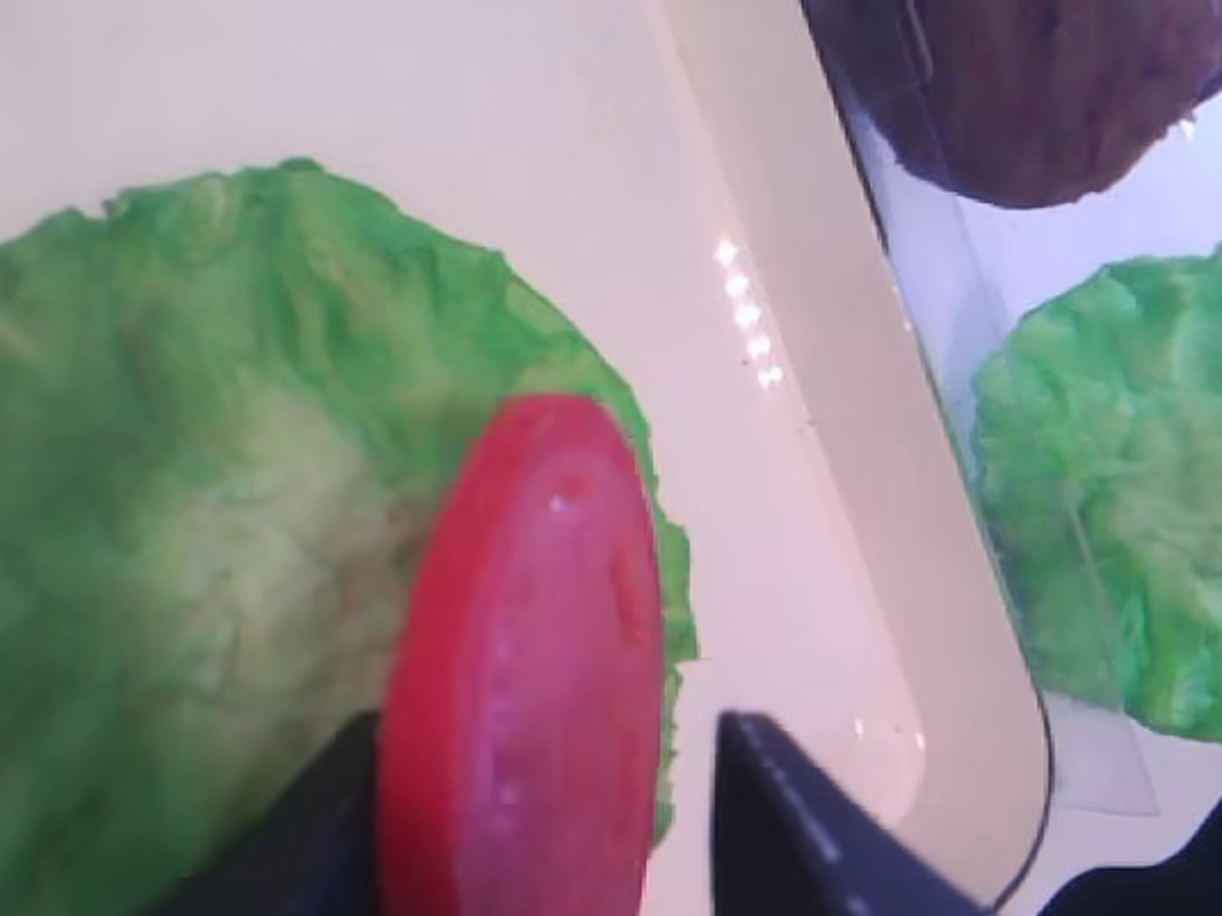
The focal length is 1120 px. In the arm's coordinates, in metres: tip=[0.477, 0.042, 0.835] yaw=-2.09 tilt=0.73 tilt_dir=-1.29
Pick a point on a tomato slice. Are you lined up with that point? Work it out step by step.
Tomato slice: pixel (521, 894)
Spot straight below the gripper: (567, 755)
Gap right in the image ≈ -0.011 m
Gap up in the image ≈ -0.011 m
Image right, in the arm's axes = (cos(yaw), sin(yaw)) = (cos(-2.09), sin(-2.09)) = (-0.496, -0.868)
Image up, in the arm's axes = (-sin(yaw), cos(yaw)) = (0.868, -0.496)
Move = gap right · image right + gap up · image up = -0.011 · (-0.496, -0.868) + (-0.011) · (0.868, -0.496) = (-0.004, 0.015) m
Goal = tip + move = (0.477, 0.042) + (-0.004, 0.015) = (0.473, 0.057) m
Length of the move = √((-0.004)² + 0.015²) = 0.016 m
Lined up (within 0.02 m)? 0.016 < 0.02, so yes
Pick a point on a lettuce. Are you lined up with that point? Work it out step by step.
Lettuce: pixel (119, 620)
Spot straight below the gripper: (567, 755)
Gap right in the image ≈ -0.039 m
Gap up in the image ≈ 0.014 m
Image right, in the arm's axes = (cos(yaw), sin(yaw)) = (cos(-2.09), sin(-2.09)) = (-0.496, -0.868)
Image up, in the arm's axes = (-sin(yaw), cos(yaw)) = (0.868, -0.496)
Move = gap right · image right + gap up · image up = -0.039 · (-0.496, -0.868) + 0.014 · (0.868, -0.496) = (0.031, 0.027) m
Goal = tip + move = (0.477, 0.042) + (0.031, 0.027) = (0.508, 0.069) m
Length of the move = √(0.031² + 0.027²) = 0.041 m
Lined up (within 0.02 m)? 0.041 ≥ 0.02, so no
